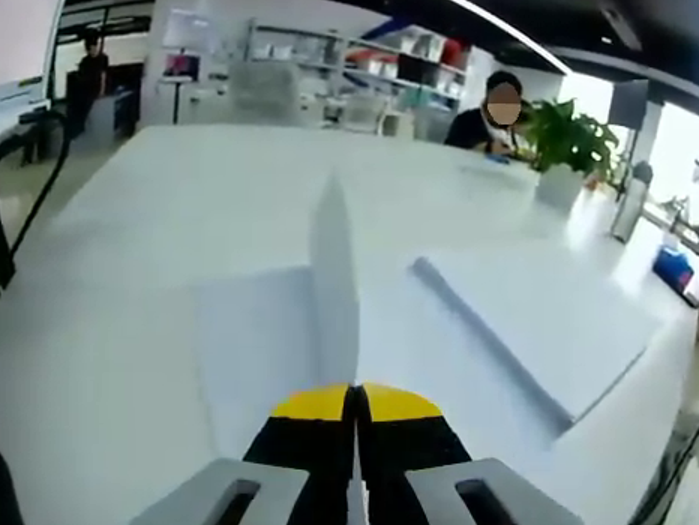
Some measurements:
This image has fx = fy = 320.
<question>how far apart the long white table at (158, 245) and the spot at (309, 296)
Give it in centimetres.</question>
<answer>16.8 cm.</answer>
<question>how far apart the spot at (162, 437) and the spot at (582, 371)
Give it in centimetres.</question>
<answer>31.6 cm.</answer>
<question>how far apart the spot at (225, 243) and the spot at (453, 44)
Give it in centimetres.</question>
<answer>651.7 cm.</answer>
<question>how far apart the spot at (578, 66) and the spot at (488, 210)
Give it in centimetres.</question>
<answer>622.5 cm.</answer>
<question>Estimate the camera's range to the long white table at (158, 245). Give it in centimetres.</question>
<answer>28.0 cm.</answer>
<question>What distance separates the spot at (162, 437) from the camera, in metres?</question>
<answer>0.129 m.</answer>
